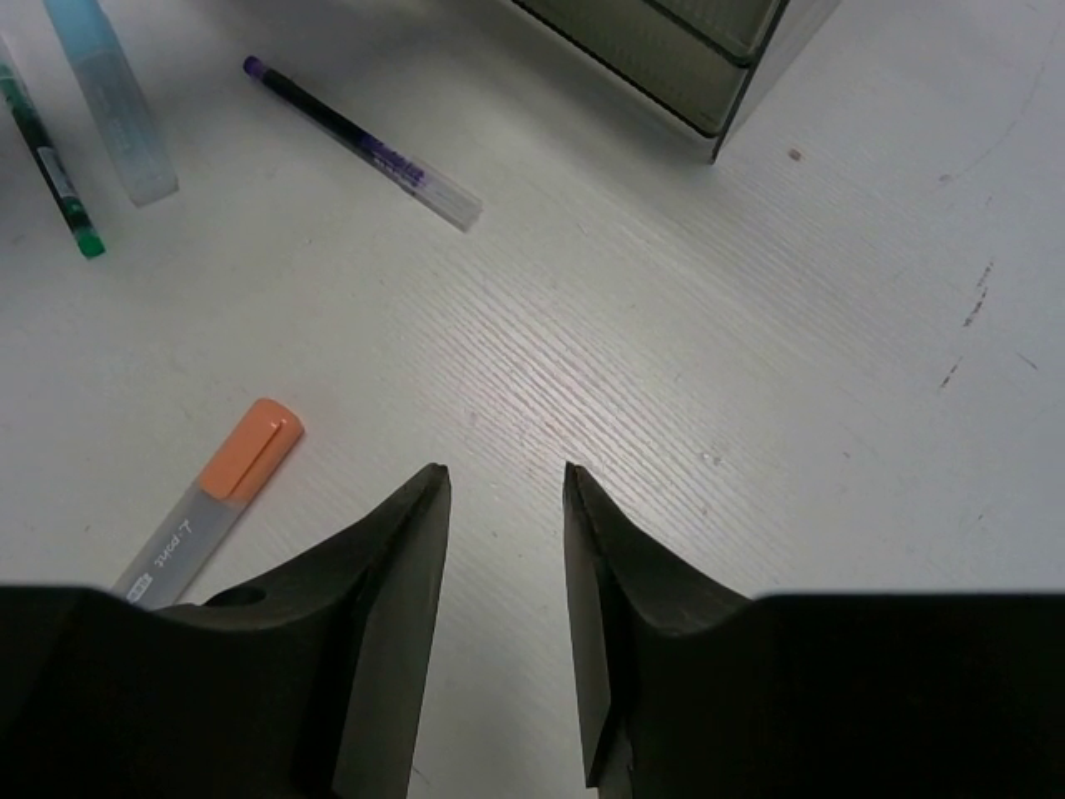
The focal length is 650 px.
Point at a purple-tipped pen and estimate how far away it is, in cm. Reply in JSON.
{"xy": [358, 143], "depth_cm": 31.4}
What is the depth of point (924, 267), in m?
0.307
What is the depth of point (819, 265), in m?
0.306
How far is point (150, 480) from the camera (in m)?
0.283
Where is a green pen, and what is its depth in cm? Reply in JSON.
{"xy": [49, 167], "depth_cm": 30.7}
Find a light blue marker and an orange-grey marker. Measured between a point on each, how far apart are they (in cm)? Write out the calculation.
Light blue marker: pixel (113, 100), depth ≈ 31.6 cm
Orange-grey marker: pixel (207, 508), depth ≈ 26.8 cm
Offset across the image ≈ 20.5 cm
Depth offset = 31.6 - 26.8 = 4.8 cm
Distance = sqrt(offset across the image^2 + depth offset^2) = sqrt(20.5^2 + 4.8^2) = 21.1 cm
